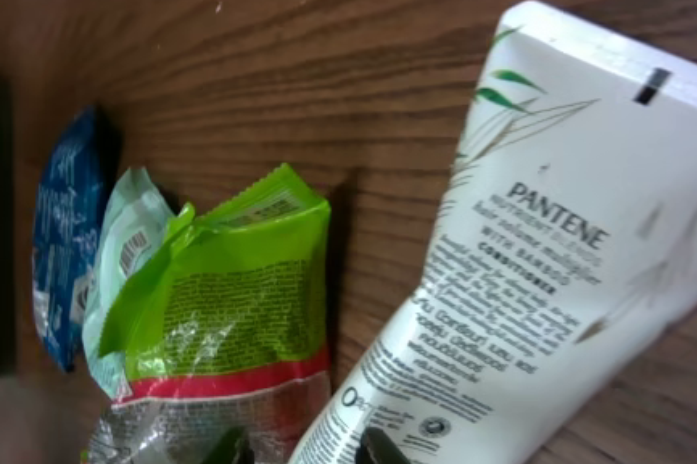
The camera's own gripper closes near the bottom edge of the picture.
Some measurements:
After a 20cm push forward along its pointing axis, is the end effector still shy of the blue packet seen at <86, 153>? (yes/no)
Yes
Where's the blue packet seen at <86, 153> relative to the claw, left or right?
Left
